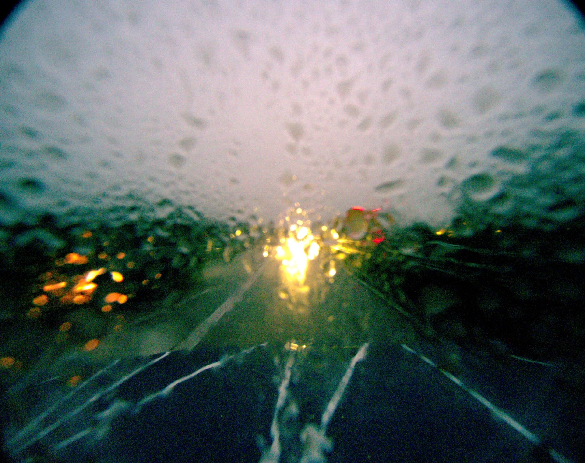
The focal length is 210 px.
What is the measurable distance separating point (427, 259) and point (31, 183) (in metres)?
21.4

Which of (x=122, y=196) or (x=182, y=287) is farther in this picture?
(x=122, y=196)

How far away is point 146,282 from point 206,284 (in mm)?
2097

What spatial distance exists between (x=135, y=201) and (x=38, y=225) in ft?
211

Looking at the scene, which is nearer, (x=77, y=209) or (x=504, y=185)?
(x=504, y=185)

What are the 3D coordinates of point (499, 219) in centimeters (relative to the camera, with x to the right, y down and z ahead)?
(3990, -235, 4033)

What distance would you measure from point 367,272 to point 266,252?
1378cm

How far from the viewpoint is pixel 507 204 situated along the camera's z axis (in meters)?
45.3

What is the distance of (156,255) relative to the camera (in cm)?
697

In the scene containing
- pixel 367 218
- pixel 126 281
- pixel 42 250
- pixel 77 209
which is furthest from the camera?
pixel 77 209

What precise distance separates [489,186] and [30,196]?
2498 inches

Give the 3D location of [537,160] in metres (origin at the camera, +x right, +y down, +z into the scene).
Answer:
(28.87, -8.34, 24.74)

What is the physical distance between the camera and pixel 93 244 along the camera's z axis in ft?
38.7

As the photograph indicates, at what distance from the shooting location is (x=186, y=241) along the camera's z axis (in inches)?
818

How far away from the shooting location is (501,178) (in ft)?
123

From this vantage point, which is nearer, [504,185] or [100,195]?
[100,195]

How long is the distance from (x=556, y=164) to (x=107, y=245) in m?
41.4

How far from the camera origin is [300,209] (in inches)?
118

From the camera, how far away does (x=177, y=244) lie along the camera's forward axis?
1880 cm

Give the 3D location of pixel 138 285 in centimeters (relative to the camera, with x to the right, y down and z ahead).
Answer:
(-428, 151, 594)

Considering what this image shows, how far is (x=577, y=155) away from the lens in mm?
22707

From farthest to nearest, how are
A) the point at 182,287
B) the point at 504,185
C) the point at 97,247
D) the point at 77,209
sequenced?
1. the point at 77,209
2. the point at 504,185
3. the point at 97,247
4. the point at 182,287

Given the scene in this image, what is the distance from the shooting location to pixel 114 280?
214 inches
